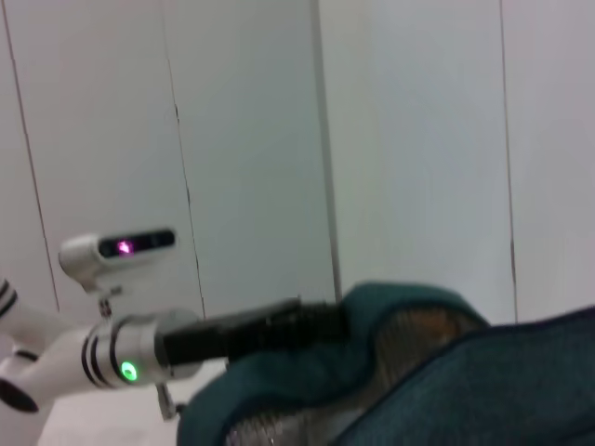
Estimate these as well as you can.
* **more distant: the panelled white wall near <419, 138> or the point at <312, 110>:** point at <312, 110>
* **closer to camera (the point at <528, 203> vs the point at <126, 217>):** point at <528, 203>
* **the point at <535, 69> camera depth (centimeters):** 52
* **distance camera to the point at <352, 97> (centimeters):** 100
